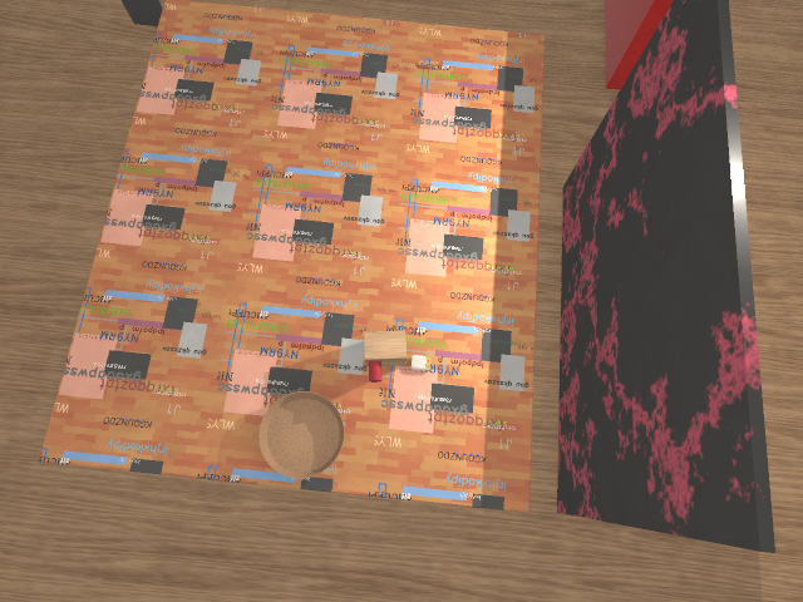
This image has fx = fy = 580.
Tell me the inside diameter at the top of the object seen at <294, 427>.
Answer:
14.6 centimetres
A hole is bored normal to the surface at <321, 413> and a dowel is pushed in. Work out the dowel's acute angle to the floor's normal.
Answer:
1°
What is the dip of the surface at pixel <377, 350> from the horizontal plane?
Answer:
0°
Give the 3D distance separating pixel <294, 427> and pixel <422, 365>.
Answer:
25.4 centimetres
